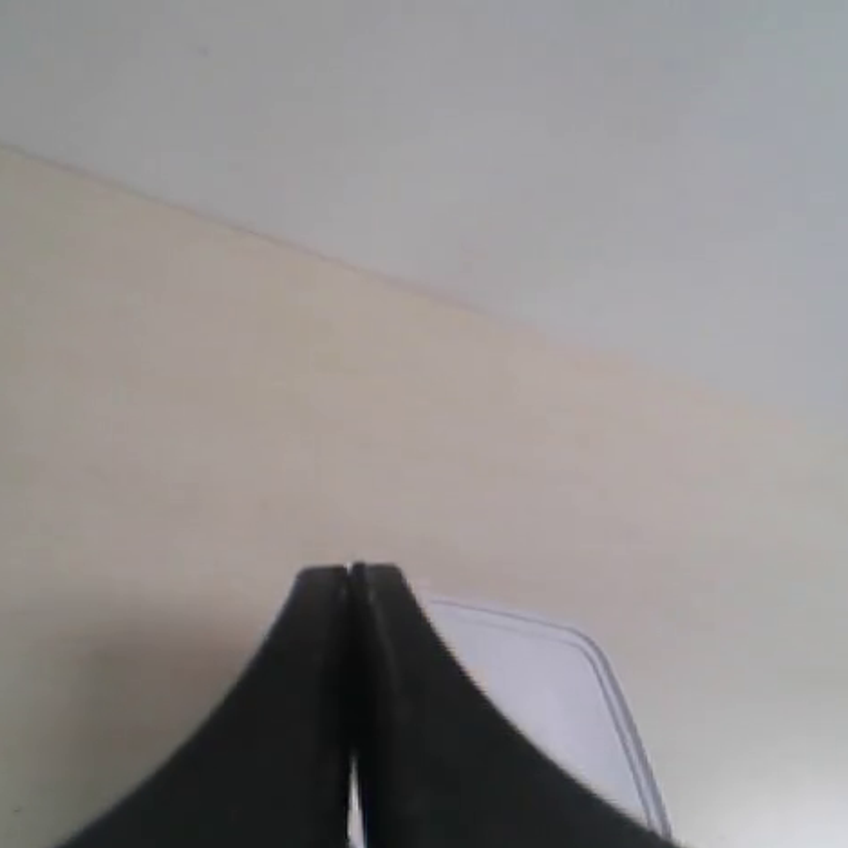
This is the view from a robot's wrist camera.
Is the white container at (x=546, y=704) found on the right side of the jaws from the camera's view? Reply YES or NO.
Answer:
YES.
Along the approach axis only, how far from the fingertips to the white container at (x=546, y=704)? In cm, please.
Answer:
31.8
